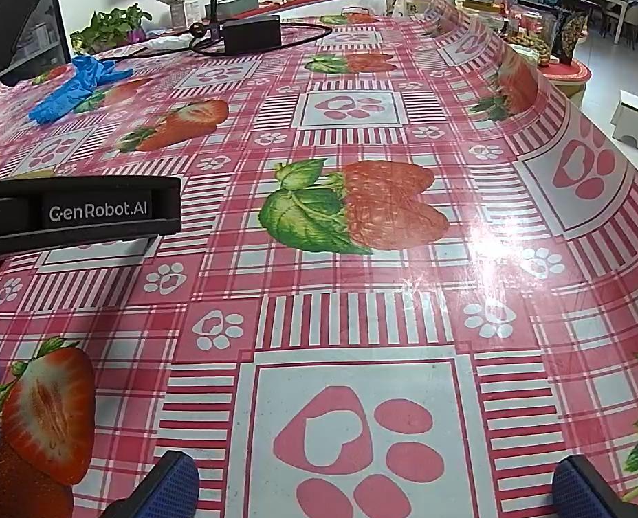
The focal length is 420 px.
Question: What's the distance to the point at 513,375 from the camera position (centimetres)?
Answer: Approx. 11.9 centimetres

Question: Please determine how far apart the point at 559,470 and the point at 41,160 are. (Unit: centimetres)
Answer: Approx. 38.7 centimetres

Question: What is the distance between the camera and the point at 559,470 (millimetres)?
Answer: Approx. 86 millimetres

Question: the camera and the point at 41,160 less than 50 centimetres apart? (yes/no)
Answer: Yes

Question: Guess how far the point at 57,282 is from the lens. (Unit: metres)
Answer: Approx. 0.176 metres

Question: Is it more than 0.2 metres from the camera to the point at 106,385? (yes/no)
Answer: No

